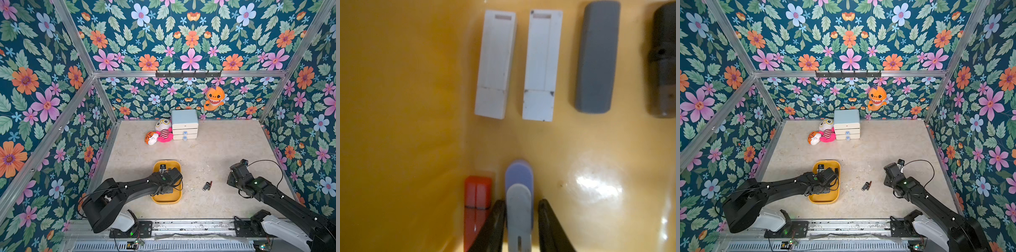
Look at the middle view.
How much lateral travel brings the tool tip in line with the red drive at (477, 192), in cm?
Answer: left: 3.0 cm
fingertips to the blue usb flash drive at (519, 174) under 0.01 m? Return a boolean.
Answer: false
